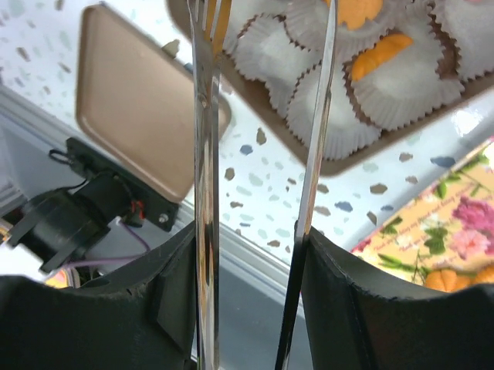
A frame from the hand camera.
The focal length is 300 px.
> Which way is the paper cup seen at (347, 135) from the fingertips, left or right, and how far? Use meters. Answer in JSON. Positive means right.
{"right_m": 0.08}
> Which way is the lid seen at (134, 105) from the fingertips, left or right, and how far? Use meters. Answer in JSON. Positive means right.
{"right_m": -0.14}
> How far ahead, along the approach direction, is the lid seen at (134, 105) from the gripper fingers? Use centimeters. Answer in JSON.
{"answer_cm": 23}
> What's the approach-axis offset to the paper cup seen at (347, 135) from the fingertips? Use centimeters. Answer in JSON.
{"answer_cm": 11}
